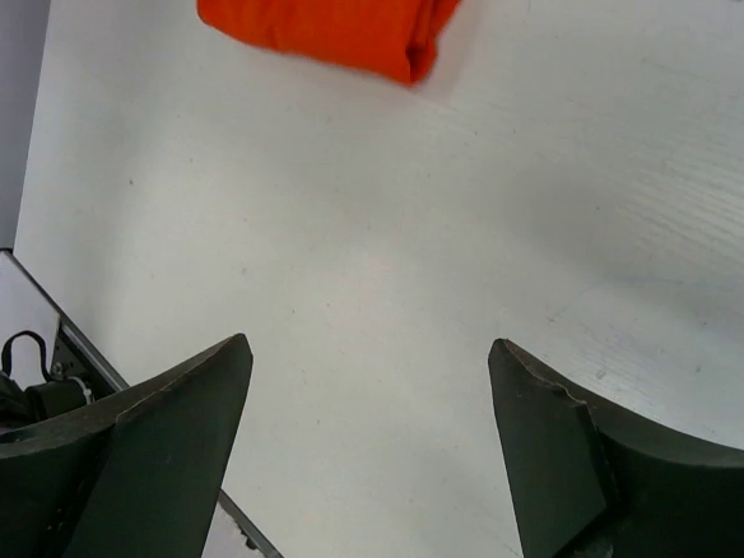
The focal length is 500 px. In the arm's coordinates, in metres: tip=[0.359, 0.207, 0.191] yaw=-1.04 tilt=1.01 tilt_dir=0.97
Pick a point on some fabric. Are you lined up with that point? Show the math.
Fabric: pixel (380, 27)
Where the gripper would land, going straight down: (543, 318)
Offset right in the picture ≈ -0.096 m
Offset up in the picture ≈ 0.183 m
Picture right, in the arm's axes = (cos(yaw), sin(yaw)) = (cos(-1.04), sin(-1.04)) = (0.506, -0.862)
Picture up, in the arm's axes = (-sin(yaw), cos(yaw)) = (0.862, 0.506)
Move = offset right · picture right + offset up · picture up = -0.096 · (0.506, -0.862) + 0.183 · (0.862, 0.506) = (0.109, 0.175) m
New position = tip + move = (0.359, 0.207) + (0.109, 0.175) = (0.468, 0.382) m
Length of the move = √(0.109² + 0.175²) = 0.206 m
Lined up (within 0.02 m)? 0.206 ≥ 0.02, so no
